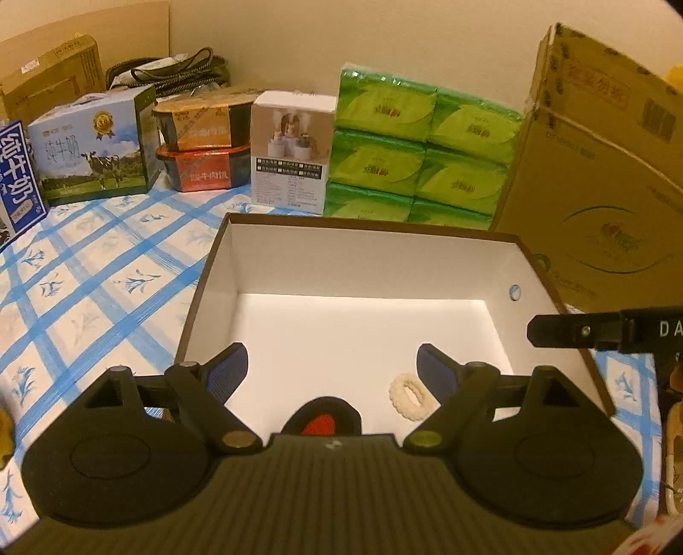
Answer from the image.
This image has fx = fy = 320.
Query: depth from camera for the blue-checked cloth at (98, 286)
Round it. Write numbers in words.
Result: Thirty-six centimetres
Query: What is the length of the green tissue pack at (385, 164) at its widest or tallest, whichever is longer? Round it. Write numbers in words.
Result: Thirteen centimetres
